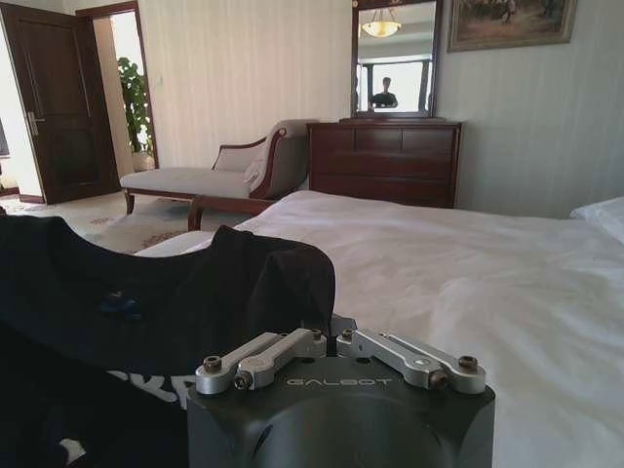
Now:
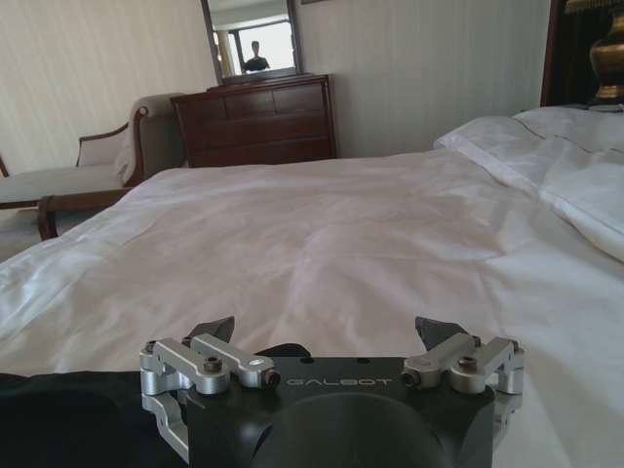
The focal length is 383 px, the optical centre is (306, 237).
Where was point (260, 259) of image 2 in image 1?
[399, 295]
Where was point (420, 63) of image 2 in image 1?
[564, 122]
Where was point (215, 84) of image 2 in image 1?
[348, 116]
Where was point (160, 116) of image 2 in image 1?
[294, 138]
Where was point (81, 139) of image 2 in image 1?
[221, 147]
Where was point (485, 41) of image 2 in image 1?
out of view
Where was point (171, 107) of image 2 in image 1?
[305, 131]
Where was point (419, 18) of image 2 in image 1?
[572, 76]
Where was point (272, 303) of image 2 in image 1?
[414, 338]
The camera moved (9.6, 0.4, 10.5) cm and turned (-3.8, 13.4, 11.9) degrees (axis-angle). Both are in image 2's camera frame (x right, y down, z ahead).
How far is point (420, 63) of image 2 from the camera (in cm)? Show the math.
Match in image 1: (564, 122)
Lens distortion: small
Without the rotation = (564, 122) rotated by (3.8, -13.4, -11.9) degrees = (427, 70)
Disparity in x = 427 − 420 = 7 px, too small to triangulate
Estimated depth ≈ 283.7 cm
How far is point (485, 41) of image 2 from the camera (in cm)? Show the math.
Match in image 1: out of view, so can't triangulate
Estimated depth ≈ 272.2 cm
